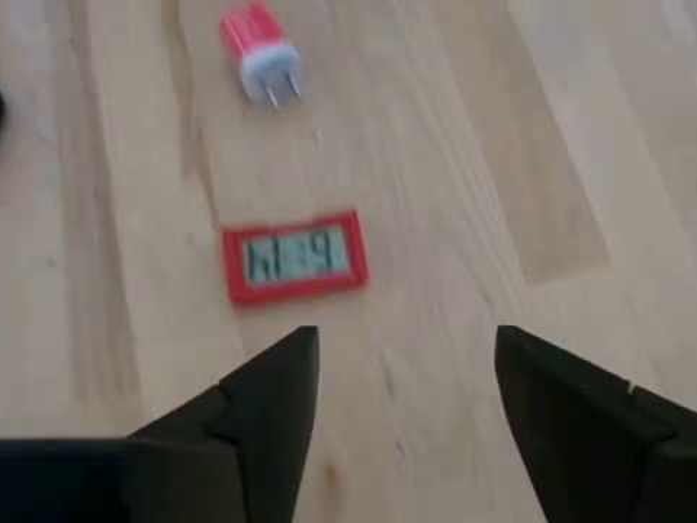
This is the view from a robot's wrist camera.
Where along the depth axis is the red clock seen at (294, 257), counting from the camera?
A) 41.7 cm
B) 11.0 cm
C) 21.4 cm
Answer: C
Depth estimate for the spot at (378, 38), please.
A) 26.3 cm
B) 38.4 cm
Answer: A
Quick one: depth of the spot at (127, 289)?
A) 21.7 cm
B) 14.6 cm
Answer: A
